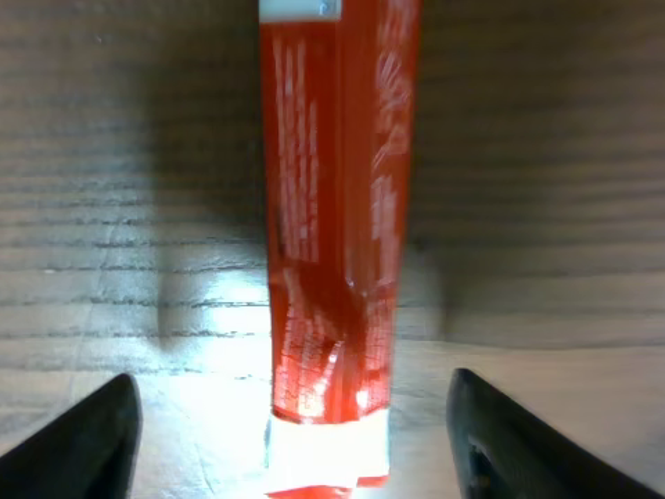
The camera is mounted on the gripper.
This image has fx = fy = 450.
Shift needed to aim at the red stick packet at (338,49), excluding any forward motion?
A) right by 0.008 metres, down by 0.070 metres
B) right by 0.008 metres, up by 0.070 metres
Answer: B
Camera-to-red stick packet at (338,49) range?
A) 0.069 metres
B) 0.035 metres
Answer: A
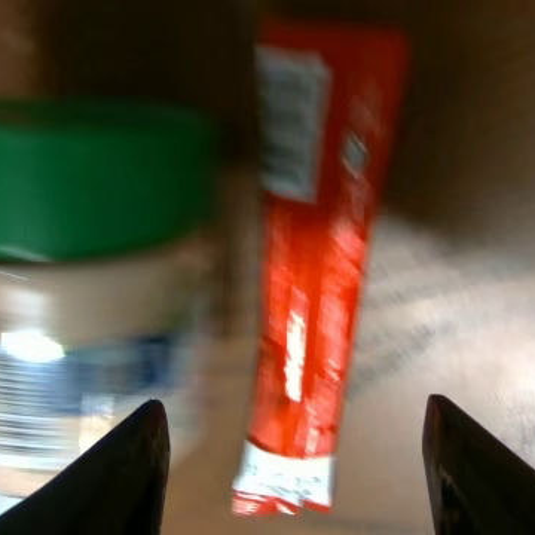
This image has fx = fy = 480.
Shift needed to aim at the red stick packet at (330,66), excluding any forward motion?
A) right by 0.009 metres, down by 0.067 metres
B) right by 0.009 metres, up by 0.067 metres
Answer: B
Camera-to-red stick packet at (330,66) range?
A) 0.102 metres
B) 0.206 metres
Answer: A
